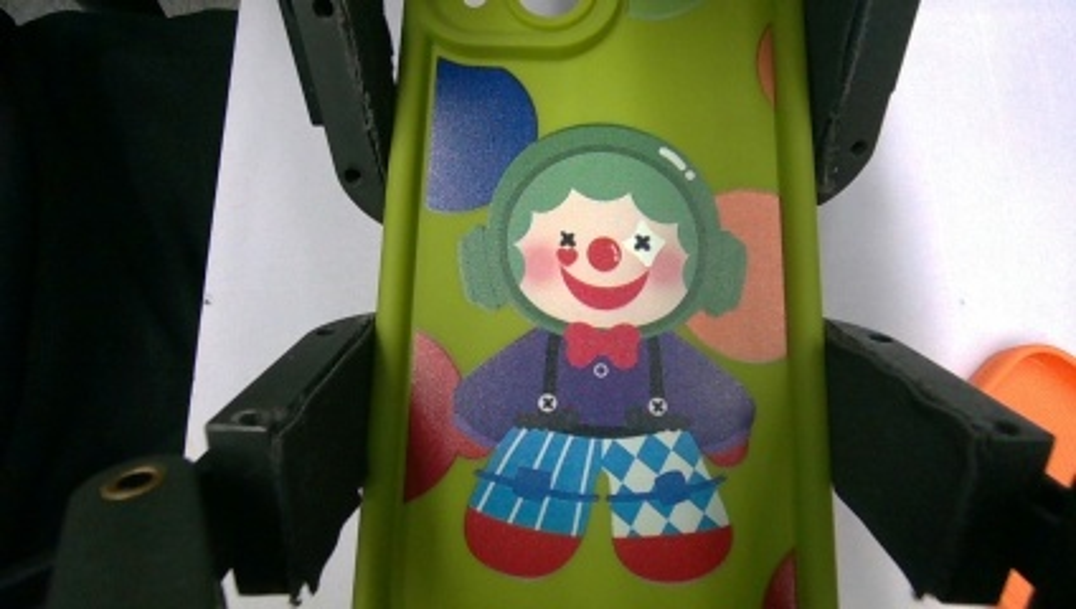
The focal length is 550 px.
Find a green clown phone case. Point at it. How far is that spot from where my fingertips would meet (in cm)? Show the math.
Where the fingertips would meet: at (581, 336), depth: about 11.2 cm
Green clown phone case: at (600, 475), depth: about 7.7 cm
Forward = object depth - fingertip depth = 7.7 - 11.2 = -3.5 cm
Right of the fingertips: about 0.0 cm
Down from the fingertips: about 1.7 cm
Distance = sqrt(forward^2 + right^2 + down^2) = sqrt((-3.5)^2 + 0.0^2 + 1.7^2) = 3.9 cm
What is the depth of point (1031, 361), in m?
0.180
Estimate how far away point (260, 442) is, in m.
0.056
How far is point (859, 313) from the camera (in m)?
0.189
